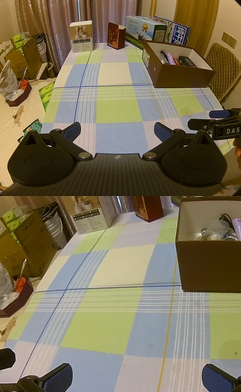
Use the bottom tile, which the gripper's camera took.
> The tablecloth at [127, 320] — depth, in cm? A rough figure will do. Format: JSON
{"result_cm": 39}
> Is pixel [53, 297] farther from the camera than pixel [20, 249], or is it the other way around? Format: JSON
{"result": "pixel [20, 249]"}
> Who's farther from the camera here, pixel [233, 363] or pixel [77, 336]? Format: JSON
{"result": "pixel [77, 336]"}
